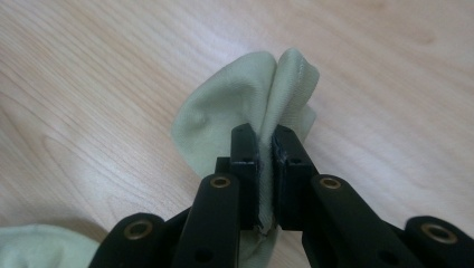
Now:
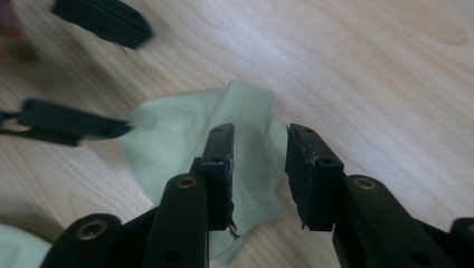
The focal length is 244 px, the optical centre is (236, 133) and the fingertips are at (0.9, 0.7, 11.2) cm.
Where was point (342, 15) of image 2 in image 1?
[333, 25]
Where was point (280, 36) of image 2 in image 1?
[283, 44]
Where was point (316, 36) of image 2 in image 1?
[315, 43]
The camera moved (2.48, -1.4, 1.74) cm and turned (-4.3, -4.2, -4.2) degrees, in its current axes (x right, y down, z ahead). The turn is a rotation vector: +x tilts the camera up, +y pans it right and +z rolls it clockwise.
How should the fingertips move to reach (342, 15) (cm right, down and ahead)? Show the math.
Match in image 1: (333, 25)
Lens distortion: small
Corrected for the turn = (333, 25) rotated by (4.3, 4.2, 4.2) degrees = (367, 7)
Shift in x = 367 - 342 = 25 px
Pixels from centre = 367 - 236 = 131 px
Depth = (focal length * move right - pixels from centre * move ahead) / shift = (244 * 2.48 - 131 * 1.74) / 25 = (605.12 - 227.94) / 25 = 377.18 / 25 = 15.1 cm
Right of the camera = (x - centre x) * depth / focal length = (342 - 236) * 15.1 / 244 = 6.6 cm
Down from the camera = (y - centre y) * depth / focal length = (15 - 133) * 15.1 / 244 = -7.3 cm
Offset = (right, down, depth) - fingertips = (6.6, -7.3, 15.1) - (0.9, 0.7, 11.2) = (5.7, -8.0, 3.9) cm
Between the fingers? no
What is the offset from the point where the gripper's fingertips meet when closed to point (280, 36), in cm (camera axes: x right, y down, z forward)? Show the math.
Match in image 1: (283, 44)
Lens distortion: small
Corrected for the turn = (283, 44) rotated by (4.3, 4.2, 4.2) degrees = (311, 25)
Shift in x = 311 - 280 = 31 px
Pixels from centre = 311 - 236 = 75 px
Depth = (focal length * move right - pixels from centre * move ahead) / shift = (244 * 2.48 - 75 * 1.74) / 31 = (605.12 - 130.5) / 31 = 474.62 / 31 = 15.3 cm
Right of the camera = (x - centre x) * depth / focal length = (280 - 236) * 15.3 / 244 = 2.8 cm
Down from the camera = (y - centre y) * depth / focal length = (36 - 133) * 15.3 / 244 = -6.1 cm
Offset = (right, down, depth) - fingertips = (2.8, -6.1, 15.3) - (0.9, 0.7, 11.2) = (1.9, -6.8, 4.1) cm
Between the fingers? no
